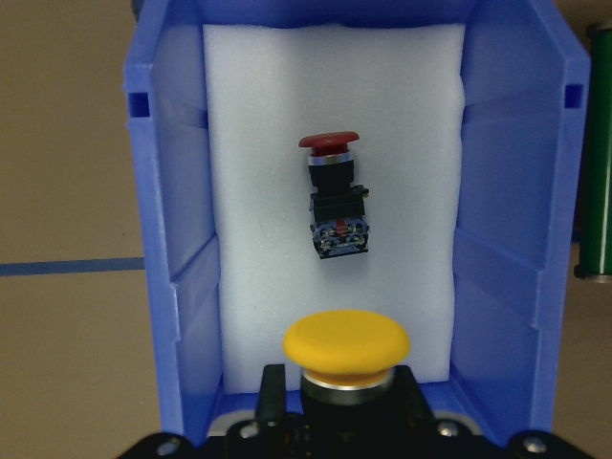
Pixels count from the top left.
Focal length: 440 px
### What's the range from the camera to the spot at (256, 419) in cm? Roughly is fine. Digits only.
12

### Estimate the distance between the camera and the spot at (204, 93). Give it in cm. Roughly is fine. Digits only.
29

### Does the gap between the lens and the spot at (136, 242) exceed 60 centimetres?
nope

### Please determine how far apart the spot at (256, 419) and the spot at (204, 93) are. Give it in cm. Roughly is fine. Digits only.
23

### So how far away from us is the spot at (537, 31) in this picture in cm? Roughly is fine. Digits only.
21

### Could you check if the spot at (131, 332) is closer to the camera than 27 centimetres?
nope

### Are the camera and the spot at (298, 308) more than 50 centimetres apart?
nope

